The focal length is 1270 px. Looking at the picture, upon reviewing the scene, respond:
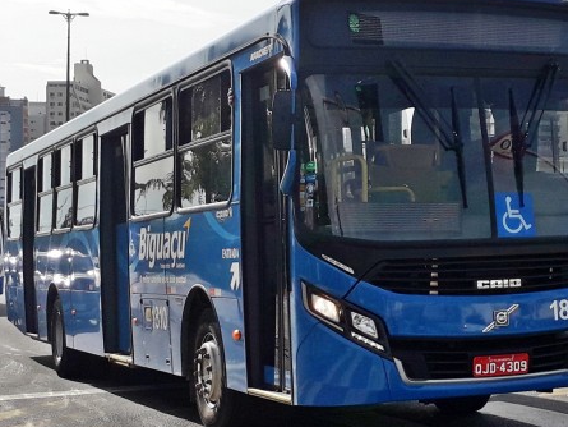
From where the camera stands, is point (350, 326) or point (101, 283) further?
point (101, 283)

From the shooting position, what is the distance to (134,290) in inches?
472

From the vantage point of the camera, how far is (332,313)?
7815 mm

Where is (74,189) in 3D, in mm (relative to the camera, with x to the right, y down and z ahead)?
(-2438, -276, 14941)

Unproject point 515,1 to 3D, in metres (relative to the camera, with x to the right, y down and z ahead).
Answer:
(1.56, -1.43, 8.56)

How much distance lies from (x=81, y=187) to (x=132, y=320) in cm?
292

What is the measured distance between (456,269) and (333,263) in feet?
2.48

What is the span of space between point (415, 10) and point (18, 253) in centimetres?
1143

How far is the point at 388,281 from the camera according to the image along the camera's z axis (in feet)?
25.5

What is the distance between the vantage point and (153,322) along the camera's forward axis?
1129cm

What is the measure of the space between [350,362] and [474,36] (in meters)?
2.32

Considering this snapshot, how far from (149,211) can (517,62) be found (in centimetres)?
426

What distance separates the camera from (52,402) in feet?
41.4

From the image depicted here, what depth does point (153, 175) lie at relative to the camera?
11390 mm

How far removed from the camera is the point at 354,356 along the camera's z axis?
305 inches

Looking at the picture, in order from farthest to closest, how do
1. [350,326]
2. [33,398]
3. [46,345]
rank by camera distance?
[46,345]
[33,398]
[350,326]

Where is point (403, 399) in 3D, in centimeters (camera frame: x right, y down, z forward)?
(73, 114, 781)

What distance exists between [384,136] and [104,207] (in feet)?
19.8

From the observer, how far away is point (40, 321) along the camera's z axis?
16.8 m

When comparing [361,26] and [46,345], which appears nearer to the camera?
[361,26]

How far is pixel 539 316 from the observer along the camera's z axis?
7.95m

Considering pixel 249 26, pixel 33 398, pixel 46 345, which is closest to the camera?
pixel 249 26

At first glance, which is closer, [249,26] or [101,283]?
[249,26]
